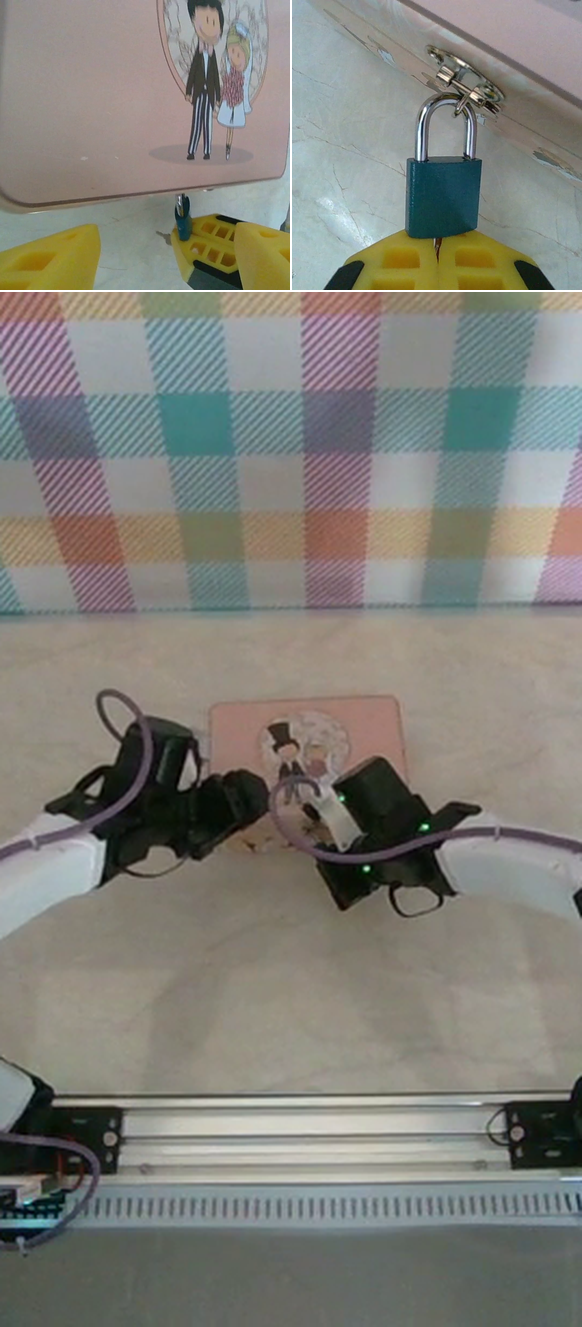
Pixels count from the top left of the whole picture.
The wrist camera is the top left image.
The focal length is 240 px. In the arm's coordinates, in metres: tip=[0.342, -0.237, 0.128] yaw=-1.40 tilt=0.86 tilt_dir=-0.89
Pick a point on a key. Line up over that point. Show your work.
Key: at (164, 236)
Going straight down, the gripper lands at: (131, 220)
Offset right in the picture ≈ 0.106 m
Offset up in the picture ≈ -0.070 m
Picture right, in the arm's axes = (cos(yaw), sin(yaw)) = (cos(-1.40), sin(-1.40)) = (0.170, -0.985)
Picture up, in the arm's axes = (-sin(yaw), cos(yaw)) = (0.985, 0.170)
Move = offset right · picture right + offset up · picture up = 0.106 · (0.170, -0.985) + (-0.070) · (0.985, 0.170) = (-0.051, -0.116) m
New position = tip + move = (0.342, -0.237) + (-0.051, -0.116) = (0.291, -0.353) m
Length of the move = √((-0.051)² + (-0.116)²) = 0.127 m
Lined up before moving (within 0.02 m)? 0.127 ≥ 0.02, so no
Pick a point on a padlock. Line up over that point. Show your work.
Padlock: at (183, 221)
Going straight down, the gripper lands at: (131, 220)
Offset right in the picture ≈ 0.074 m
Offset up in the picture ≈ -0.030 m
Picture right, in the arm's axes = (cos(yaw), sin(yaw)) = (cos(-1.40), sin(-1.40)) = (0.170, -0.985)
Picture up, in the arm's axes = (-sin(yaw), cos(yaw)) = (0.985, 0.170)
Move = offset right · picture right + offset up · picture up = 0.074 · (0.170, -0.985) + (-0.030) · (0.985, 0.170) = (-0.017, -0.078) m
New position = tip + move = (0.342, -0.237) + (-0.017, -0.078) = (0.325, -0.315) m
Length of the move = √((-0.017)² + (-0.078)²) = 0.080 m
Lined up before moving (within 0.02 m)? 0.080 ≥ 0.02, so no
